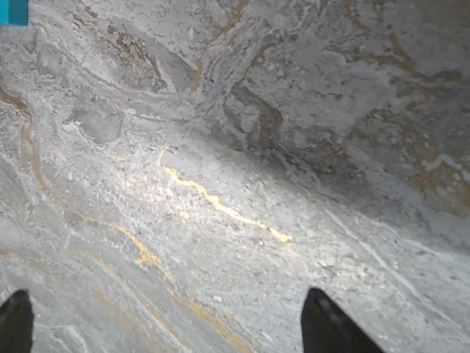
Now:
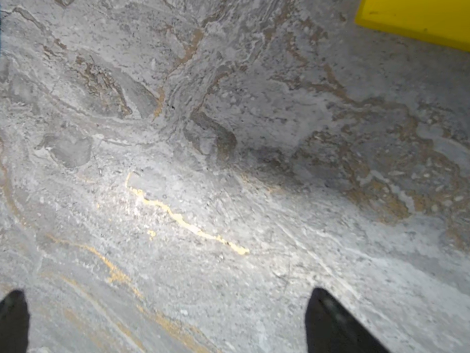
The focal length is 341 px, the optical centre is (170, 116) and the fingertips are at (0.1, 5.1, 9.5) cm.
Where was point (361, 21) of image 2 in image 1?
out of view
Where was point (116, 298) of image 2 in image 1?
[146, 280]
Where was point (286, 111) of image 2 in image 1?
[342, 86]
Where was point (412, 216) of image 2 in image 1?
out of view
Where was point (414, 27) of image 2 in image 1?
out of view
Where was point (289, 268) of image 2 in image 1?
[337, 259]
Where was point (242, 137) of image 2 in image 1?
[289, 114]
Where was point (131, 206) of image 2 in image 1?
[164, 186]
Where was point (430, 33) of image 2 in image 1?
out of view
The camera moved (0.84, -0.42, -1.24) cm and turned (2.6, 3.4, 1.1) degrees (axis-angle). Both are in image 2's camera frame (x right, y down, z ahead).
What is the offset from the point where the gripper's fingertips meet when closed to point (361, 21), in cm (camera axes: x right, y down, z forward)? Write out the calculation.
In image 1: out of view, so can't triangulate
Depth ≈ 13.5 cm
Right of the camera ≈ 7.6 cm
Down from the camera ≈ -3.5 cm
From the fingertips = (right, down, depth) − fingertips = (7.6, -3.5, 13.5) − (0.1, 5.1, 9.5) = (7.5, -8.6, 4.0) cm
Is that point where the fingertips would close? no
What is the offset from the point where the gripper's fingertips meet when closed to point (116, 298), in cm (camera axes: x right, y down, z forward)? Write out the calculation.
In image 1: (146, 280)
Lens distortion: small
With the camera's turn undone = (146, 280) rotated by (-2.6, -3.4, -1.1) degrees = (128, 301)
Disparity in x = 128 − 116 = 12 px
Pixels from centre = 128 − 170 = -42 px
Depth = (focal length × move right − pixels from centre × move ahead) / disparity = (341 × 0.84 − (-42) × (-1.24)) / 12 = (286.44 − 52.08) / 12 = 234.36 / 12 = 19.5 cm
Right of the camera ≈ -3.1 cm
Down from the camera ≈ 9.7 cm
From the fingertips = (right, down, depth) − fingertips = (-3.1, 9.7, 19.5) − (0.1, 5.1, 9.5) = (-3.2, 4.6, 10.0) cm
Is that point where the fingertips would close? no
